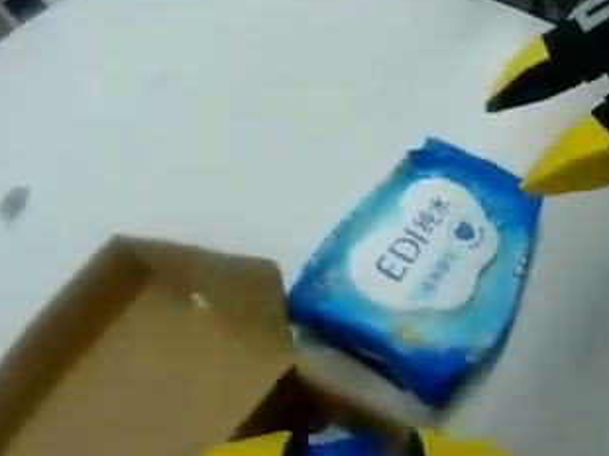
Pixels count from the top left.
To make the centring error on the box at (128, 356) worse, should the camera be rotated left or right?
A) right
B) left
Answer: A)
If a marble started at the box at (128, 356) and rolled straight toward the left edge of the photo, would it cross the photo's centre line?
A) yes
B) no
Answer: B)
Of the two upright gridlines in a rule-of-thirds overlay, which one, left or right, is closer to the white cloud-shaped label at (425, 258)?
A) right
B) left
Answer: A)
